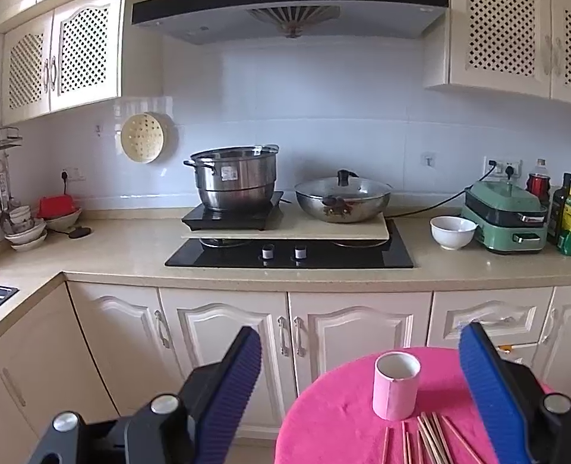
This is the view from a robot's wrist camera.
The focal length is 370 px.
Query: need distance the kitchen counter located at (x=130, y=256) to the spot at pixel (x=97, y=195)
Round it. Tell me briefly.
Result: I'd say 67 cm.
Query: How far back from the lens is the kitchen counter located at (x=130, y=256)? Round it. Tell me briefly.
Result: Roughly 121 cm.
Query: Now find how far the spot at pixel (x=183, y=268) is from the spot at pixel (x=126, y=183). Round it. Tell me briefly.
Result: It comes to 77 cm.
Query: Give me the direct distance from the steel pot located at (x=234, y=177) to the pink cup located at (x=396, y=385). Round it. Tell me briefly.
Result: Estimated: 79 cm.
